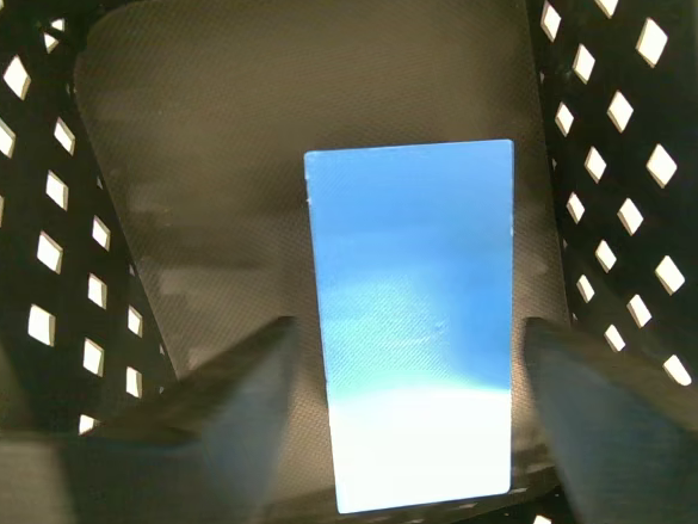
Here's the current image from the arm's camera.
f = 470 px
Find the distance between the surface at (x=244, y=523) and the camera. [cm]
7.8 cm
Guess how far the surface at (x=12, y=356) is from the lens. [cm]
8.3 cm
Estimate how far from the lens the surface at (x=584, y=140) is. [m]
0.115 m
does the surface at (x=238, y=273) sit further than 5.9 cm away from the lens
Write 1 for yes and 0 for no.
1
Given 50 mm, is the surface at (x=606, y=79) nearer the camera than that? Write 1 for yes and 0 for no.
0
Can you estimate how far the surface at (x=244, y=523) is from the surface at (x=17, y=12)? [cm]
10.7 cm
